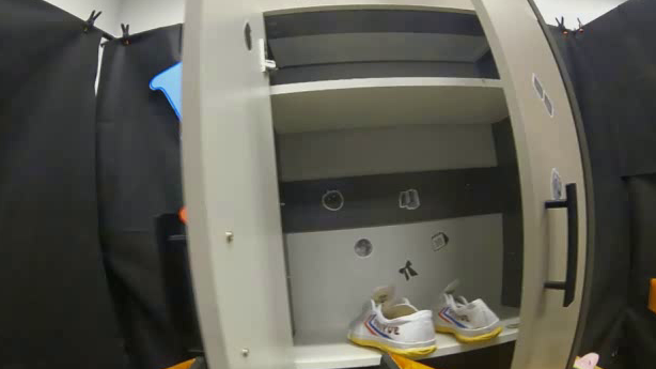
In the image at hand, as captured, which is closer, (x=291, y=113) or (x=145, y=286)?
(x=291, y=113)

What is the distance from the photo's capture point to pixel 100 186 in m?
0.856

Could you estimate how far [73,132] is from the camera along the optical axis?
2.487 ft

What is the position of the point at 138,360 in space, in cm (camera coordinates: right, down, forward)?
(-59.5, 62.6, 82.2)

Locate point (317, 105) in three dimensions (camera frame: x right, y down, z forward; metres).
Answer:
(-0.015, -0.144, 0.535)

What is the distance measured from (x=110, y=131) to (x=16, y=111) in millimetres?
333

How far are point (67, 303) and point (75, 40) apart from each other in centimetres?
88.1

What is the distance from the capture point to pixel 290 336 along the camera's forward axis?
406 mm

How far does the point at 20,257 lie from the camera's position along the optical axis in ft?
1.793

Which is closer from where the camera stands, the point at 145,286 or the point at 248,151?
the point at 248,151

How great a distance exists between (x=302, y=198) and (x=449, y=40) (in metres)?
0.479

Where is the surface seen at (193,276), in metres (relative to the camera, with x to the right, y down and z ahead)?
(-0.078, 0.060, 0.180)

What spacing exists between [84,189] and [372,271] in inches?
31.57

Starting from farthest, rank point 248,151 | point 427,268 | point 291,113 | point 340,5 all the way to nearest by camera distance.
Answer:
point 427,268 > point 291,113 > point 340,5 > point 248,151

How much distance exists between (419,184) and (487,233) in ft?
0.682

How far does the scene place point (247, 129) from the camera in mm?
307

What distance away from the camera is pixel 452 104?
1.864 feet

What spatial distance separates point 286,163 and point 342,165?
0.116m

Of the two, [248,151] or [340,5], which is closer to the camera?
[248,151]

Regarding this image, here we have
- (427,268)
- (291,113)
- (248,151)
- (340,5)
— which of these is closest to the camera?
(248,151)

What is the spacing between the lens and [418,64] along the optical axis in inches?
28.39

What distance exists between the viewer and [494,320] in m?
0.397

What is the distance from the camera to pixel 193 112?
18.9 centimetres
